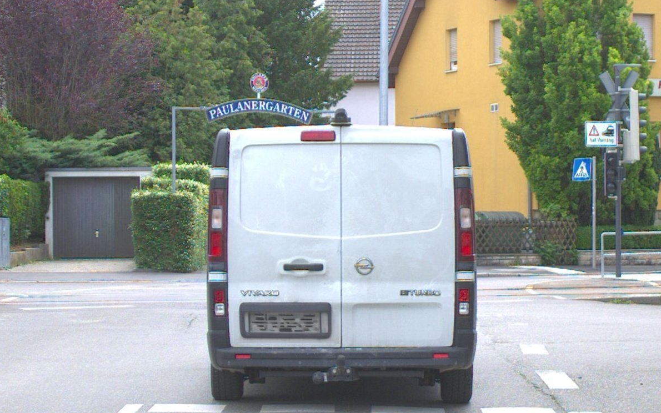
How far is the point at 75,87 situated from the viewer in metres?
53.2

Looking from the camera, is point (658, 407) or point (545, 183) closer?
point (658, 407)

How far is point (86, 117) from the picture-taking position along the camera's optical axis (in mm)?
53533

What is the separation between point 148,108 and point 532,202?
523 inches

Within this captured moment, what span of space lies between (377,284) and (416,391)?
2257 mm

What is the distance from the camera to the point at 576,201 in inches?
2049

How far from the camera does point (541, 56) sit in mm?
52101

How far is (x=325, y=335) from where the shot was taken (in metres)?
12.5

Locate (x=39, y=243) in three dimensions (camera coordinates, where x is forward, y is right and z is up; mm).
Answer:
(48803, -7468, -961)

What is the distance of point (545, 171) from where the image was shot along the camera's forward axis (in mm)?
52277

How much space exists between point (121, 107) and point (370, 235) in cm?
4221

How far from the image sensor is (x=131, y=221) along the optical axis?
168ft

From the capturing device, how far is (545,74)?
52.1 meters

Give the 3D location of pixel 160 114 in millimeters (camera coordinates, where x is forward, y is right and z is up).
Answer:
(59121, -5274, 2829)

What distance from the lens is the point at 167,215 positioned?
46074mm

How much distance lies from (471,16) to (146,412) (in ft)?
152

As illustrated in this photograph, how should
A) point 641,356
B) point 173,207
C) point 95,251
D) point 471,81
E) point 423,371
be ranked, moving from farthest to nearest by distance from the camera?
1. point 471,81
2. point 95,251
3. point 173,207
4. point 641,356
5. point 423,371

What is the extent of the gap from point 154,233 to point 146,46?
11.4 m

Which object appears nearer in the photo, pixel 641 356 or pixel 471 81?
pixel 641 356

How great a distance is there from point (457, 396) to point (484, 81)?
44.9 metres

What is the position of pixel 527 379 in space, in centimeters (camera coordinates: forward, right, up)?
(1545, 160, -139)

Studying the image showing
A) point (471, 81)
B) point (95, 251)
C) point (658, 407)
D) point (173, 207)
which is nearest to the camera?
point (658, 407)

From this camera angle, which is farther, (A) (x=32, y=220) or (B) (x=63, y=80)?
(B) (x=63, y=80)
